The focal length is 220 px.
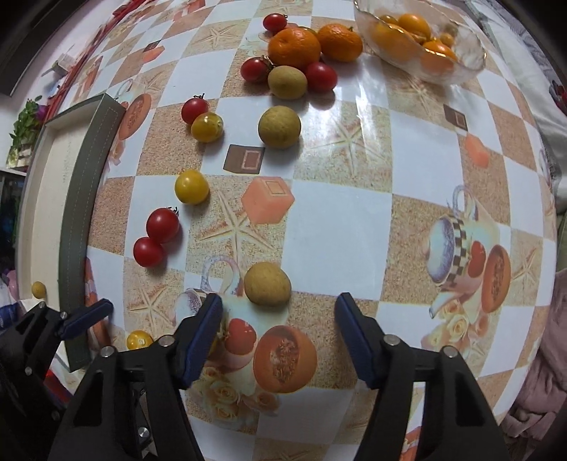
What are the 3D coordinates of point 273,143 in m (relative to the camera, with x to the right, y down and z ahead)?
(-0.003, -0.056, 0.116)

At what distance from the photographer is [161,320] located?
0.449 ft

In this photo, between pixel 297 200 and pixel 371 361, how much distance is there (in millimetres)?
94

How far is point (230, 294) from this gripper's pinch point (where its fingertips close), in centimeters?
3.1

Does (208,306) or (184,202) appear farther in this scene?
(184,202)

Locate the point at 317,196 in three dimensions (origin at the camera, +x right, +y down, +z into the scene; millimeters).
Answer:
(23, -26, 124)

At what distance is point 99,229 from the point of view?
149mm

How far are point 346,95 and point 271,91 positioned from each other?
0.173 feet

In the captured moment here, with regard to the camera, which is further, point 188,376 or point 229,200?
point 229,200

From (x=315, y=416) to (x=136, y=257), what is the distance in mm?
168

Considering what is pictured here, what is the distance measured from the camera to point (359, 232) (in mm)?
121

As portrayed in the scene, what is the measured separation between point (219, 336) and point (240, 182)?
10.0 centimetres

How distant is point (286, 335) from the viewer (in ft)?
0.41

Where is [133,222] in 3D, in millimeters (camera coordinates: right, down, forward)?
(-112, -15, 142)

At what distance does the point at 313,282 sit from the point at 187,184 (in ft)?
0.30

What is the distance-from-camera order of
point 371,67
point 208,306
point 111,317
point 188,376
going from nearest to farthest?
point 188,376 → point 208,306 → point 371,67 → point 111,317

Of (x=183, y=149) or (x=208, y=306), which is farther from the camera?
(x=183, y=149)

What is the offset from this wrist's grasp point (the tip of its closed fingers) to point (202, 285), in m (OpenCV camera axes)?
(-0.050, -0.008, 0.003)

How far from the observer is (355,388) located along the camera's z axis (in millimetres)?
117

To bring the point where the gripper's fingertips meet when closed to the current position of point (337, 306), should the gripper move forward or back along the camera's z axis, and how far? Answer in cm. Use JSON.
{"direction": "back", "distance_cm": 1.9}

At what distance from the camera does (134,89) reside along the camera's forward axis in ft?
0.50

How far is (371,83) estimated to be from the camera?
0.12 meters

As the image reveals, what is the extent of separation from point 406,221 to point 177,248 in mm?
148

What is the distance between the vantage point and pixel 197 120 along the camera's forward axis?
118 mm

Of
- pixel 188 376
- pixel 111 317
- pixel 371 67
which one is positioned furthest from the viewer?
pixel 111 317

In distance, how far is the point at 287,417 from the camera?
0.401 ft

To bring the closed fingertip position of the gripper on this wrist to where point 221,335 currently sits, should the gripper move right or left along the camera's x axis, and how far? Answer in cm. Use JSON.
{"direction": "left", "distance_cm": 3.8}
